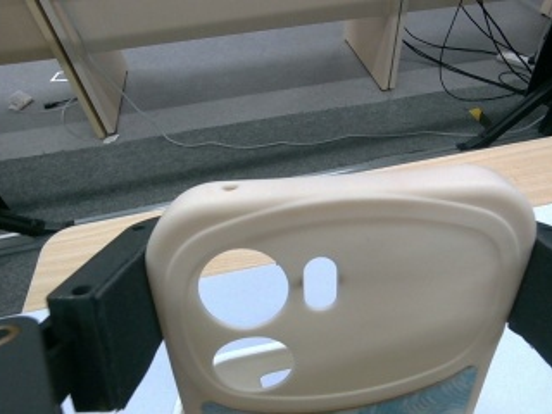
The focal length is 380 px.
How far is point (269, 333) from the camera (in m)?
0.08
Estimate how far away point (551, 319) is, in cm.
7.9
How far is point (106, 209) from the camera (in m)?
1.28
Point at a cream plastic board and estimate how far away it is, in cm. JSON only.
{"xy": [423, 233], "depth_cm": 7.6}
